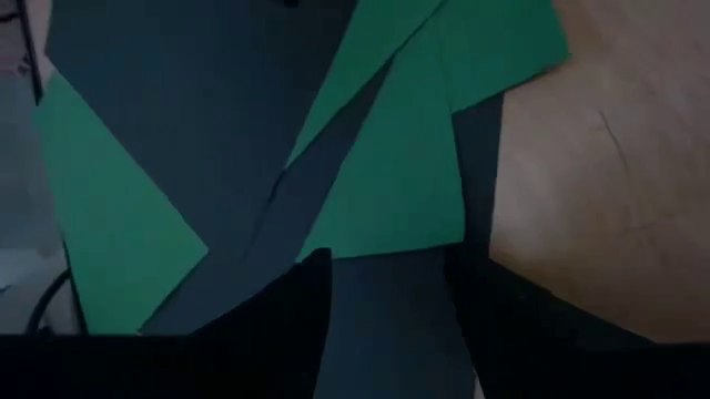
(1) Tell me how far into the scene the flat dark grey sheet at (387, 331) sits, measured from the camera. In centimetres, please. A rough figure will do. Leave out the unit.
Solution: 13
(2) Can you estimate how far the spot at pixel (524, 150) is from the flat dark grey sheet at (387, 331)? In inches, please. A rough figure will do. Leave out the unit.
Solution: 3
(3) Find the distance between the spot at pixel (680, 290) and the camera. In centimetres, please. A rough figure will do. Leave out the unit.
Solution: 8
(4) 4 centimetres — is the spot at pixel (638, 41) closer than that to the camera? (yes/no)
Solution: No
